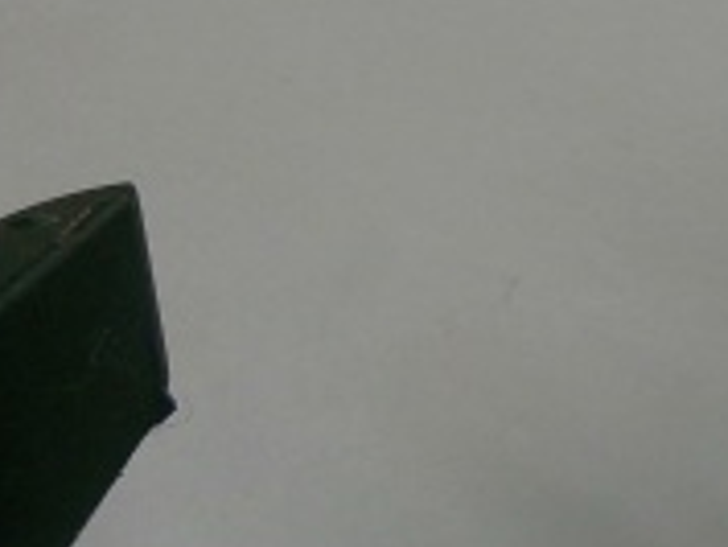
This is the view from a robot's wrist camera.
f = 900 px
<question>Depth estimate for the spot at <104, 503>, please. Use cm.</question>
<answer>17.4 cm</answer>
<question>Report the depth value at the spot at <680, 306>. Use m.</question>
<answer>0.161 m</answer>
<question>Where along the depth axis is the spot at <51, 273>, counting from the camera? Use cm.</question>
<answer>7.7 cm</answer>
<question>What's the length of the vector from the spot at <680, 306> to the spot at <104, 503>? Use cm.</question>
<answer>11.0 cm</answer>
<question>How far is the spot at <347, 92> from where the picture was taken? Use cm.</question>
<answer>23.6 cm</answer>
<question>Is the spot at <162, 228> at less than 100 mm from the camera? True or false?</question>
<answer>False</answer>
